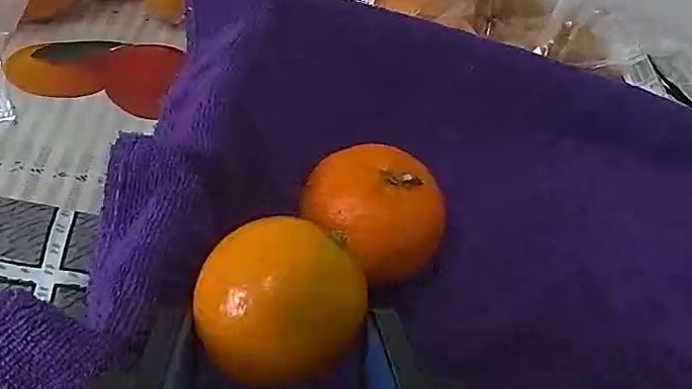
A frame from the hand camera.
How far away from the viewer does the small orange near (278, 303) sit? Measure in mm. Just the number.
106
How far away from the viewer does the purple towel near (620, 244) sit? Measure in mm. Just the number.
216
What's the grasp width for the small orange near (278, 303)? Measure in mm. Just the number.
32
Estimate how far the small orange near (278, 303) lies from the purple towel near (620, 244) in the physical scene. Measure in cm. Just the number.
17.4
